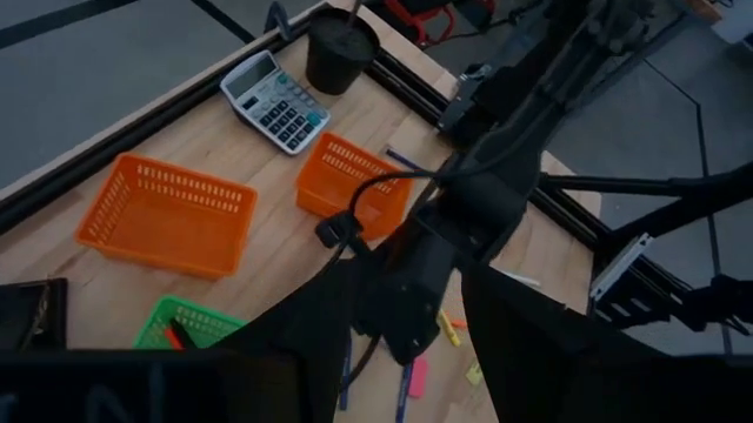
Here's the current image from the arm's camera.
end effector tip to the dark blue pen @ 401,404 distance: 42.2 centimetres.
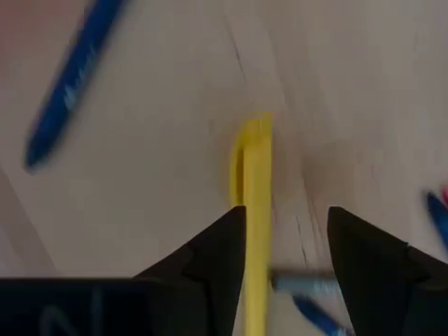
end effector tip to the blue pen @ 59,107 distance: 9.3 centimetres.
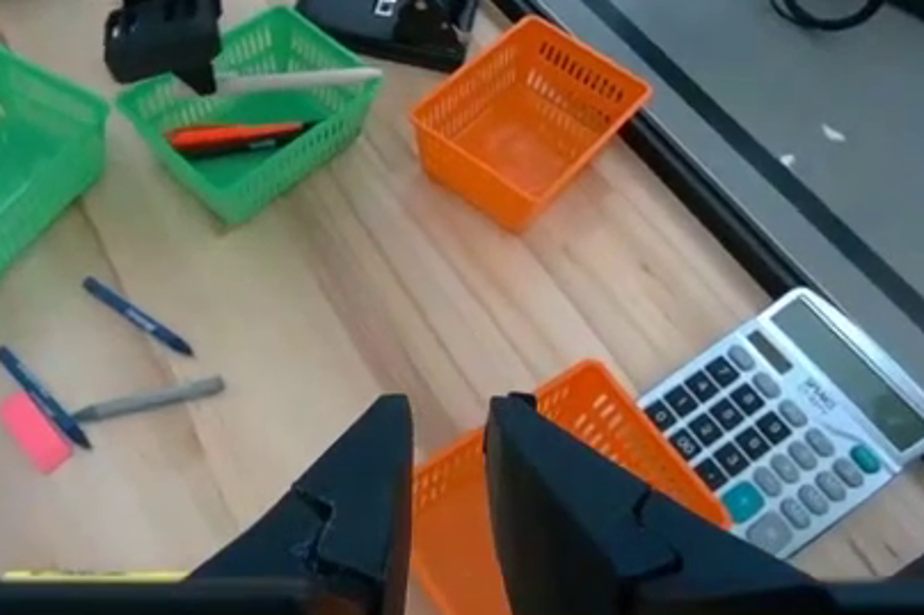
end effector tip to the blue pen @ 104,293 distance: 41.3 centimetres.
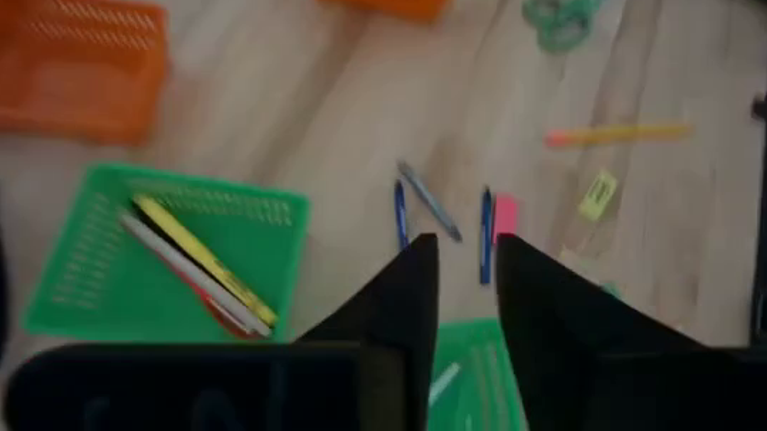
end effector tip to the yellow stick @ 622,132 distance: 41.9 centimetres.
